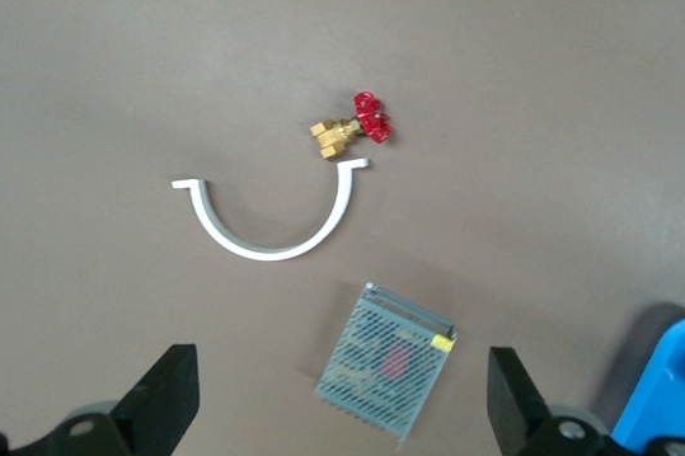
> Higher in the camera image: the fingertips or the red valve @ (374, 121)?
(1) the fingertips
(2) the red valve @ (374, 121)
2
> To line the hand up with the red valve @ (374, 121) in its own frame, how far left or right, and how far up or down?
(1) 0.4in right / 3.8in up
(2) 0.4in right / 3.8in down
1
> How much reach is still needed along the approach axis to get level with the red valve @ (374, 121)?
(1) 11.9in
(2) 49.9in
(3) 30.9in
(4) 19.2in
1
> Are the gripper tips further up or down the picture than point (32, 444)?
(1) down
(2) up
2
